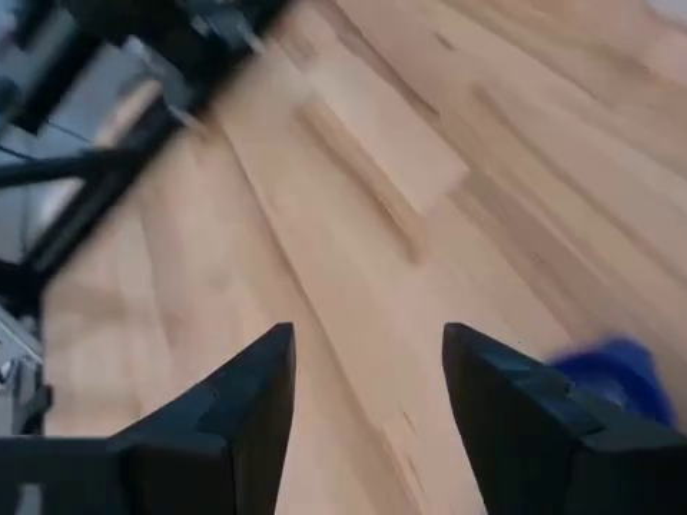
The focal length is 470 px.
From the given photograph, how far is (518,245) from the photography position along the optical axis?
9.80 inches

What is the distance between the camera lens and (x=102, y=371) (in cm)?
43.6

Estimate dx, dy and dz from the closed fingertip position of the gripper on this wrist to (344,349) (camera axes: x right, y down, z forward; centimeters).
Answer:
(-0.7, 3.8, 17.9)

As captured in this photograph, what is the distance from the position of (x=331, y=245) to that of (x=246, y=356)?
0.244 metres

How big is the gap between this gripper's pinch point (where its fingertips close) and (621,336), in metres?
0.152

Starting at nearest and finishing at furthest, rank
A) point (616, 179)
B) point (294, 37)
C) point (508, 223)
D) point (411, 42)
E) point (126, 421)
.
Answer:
1. point (616, 179)
2. point (508, 223)
3. point (411, 42)
4. point (126, 421)
5. point (294, 37)

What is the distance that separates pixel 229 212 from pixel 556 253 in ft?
0.891

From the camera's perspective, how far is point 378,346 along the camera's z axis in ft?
0.903

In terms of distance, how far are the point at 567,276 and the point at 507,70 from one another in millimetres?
142

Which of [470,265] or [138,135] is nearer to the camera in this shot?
[470,265]

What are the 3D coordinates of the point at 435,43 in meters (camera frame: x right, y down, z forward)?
(0.066, -0.154, 0.338)

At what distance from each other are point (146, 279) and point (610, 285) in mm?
391

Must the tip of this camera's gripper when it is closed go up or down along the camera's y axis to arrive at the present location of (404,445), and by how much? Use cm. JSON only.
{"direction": "down", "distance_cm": 8.0}

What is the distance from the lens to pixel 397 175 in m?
0.314

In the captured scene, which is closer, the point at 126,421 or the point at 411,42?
the point at 411,42

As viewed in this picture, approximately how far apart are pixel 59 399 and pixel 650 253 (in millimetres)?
519

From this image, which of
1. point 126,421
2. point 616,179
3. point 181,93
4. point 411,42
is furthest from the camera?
point 181,93

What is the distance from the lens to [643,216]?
0.220 m

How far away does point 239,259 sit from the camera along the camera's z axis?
0.378 metres

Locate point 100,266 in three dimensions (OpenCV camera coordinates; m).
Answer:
(-0.271, 0.010, 0.512)

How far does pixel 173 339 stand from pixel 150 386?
0.143ft

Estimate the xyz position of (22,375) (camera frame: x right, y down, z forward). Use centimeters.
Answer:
(-36.7, 13.5, 51.7)

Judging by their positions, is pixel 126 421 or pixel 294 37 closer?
pixel 126 421

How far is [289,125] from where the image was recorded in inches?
15.89

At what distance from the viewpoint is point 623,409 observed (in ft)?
0.225

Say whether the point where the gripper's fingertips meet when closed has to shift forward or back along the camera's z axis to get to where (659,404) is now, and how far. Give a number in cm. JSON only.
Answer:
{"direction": "forward", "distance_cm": 6.7}

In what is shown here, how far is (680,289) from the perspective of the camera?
20.1cm
